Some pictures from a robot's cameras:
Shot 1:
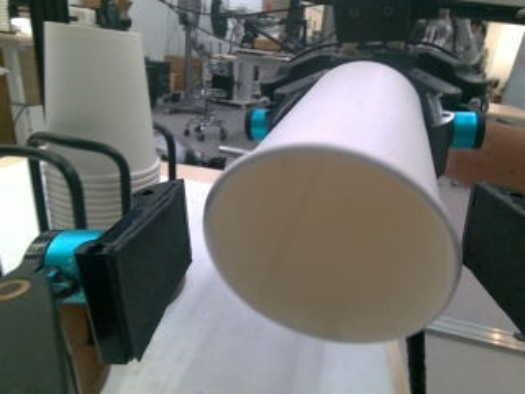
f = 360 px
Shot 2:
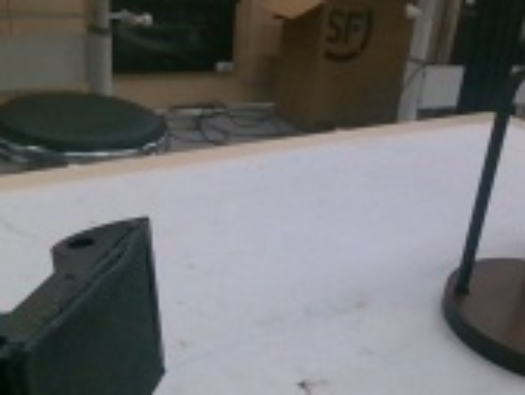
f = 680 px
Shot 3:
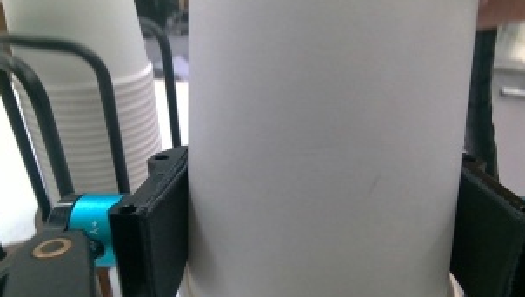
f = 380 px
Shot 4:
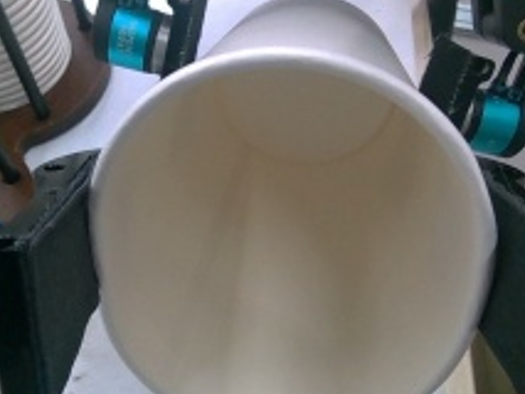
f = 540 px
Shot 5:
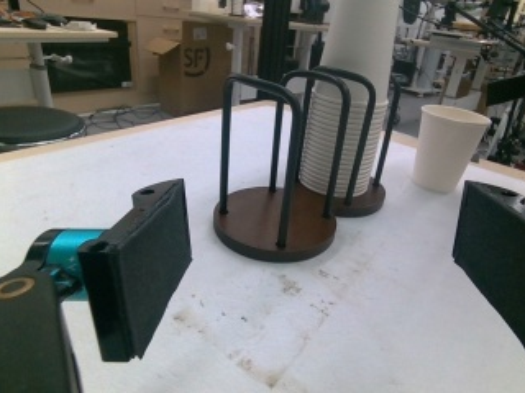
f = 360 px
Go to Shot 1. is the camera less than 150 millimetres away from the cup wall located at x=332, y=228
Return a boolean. True
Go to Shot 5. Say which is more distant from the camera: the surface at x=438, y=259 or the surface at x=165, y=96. I think the surface at x=165, y=96.
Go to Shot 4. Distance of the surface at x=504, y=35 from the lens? It's roughly 117 millimetres from the lens.
